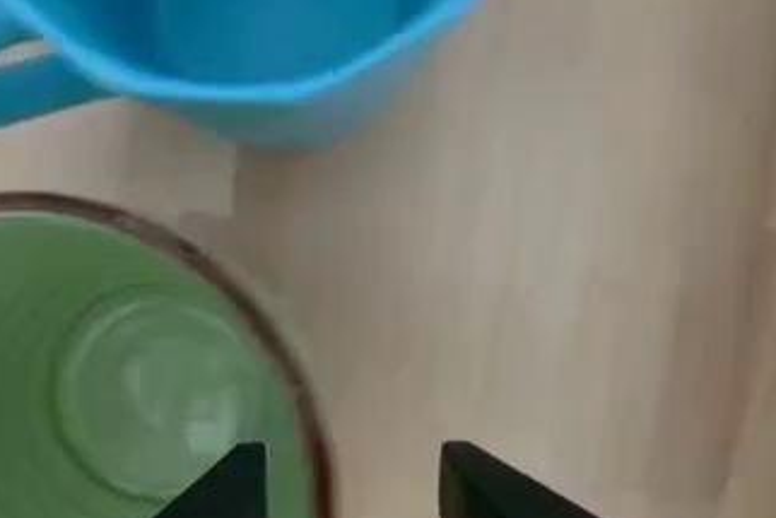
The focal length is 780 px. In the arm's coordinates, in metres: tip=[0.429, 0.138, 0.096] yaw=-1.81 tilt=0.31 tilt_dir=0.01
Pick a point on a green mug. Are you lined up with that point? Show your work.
Green mug: pixel (6, 454)
Spot straight below the gripper: (356, 387)
Error right in the image: about -0.081 m
Error up in the image: about -0.013 m
Image right, in the arm's axes = (cos(yaw), sin(yaw)) = (cos(-1.81), sin(-1.81)) = (-0.237, -0.972)
Image up, in the arm's axes = (-sin(yaw), cos(yaw)) = (0.972, -0.237)
Move = error right * image right + error up * image up = -0.081 * (-0.237, -0.972) + (-0.013) * (0.972, -0.237) = (0.007, 0.082) m
Target = tip + move = (0.429, 0.138) + (0.007, 0.082) = (0.436, 0.220) m
Distance to move = sqrt(0.007^2 + 0.082^2) = 0.082 m
Lined up (within 0.02 m)? 0.082 >= 0.02, so no
